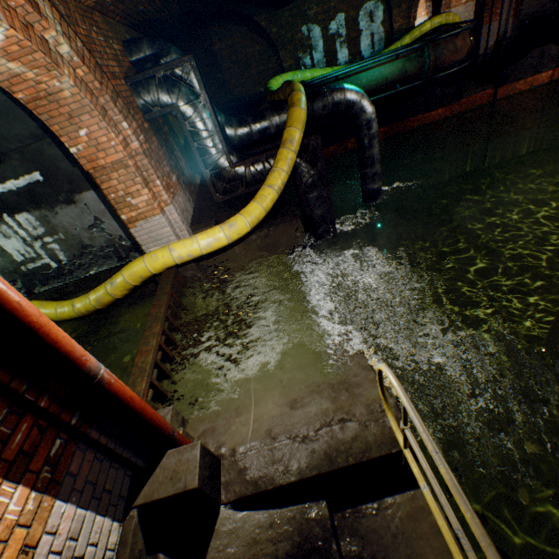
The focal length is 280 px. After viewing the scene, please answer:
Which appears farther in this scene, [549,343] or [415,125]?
[415,125]

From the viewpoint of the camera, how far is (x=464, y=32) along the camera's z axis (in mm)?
9812

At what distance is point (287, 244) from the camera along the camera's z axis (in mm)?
5766

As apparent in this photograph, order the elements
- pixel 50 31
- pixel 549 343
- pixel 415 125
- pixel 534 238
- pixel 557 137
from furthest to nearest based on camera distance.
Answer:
1. pixel 557 137
2. pixel 415 125
3. pixel 534 238
4. pixel 549 343
5. pixel 50 31

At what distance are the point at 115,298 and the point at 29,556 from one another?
444cm

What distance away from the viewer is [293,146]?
19.1 feet

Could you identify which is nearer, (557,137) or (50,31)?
(50,31)

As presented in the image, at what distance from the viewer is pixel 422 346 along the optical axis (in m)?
8.76

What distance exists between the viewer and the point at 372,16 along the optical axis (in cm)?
1198

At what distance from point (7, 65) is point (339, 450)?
205 inches

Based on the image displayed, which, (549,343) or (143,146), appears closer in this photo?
(143,146)

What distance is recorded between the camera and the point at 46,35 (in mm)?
3150

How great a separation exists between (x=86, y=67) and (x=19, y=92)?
827 millimetres

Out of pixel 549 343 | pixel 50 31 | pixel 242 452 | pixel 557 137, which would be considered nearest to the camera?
pixel 242 452

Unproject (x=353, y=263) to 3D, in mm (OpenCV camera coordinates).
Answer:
(3431, -751, 12992)

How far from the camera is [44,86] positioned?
3389mm

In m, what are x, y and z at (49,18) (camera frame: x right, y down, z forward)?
(-2.56, -2.90, 3.11)

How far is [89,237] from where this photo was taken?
5691mm

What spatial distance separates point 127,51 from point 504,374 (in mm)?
11511

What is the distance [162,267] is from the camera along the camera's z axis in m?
5.11

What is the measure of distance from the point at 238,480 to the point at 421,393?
688 centimetres

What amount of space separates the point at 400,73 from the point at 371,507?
12220 millimetres

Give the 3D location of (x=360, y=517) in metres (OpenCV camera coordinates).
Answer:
(0.66, 1.94, 2.28)
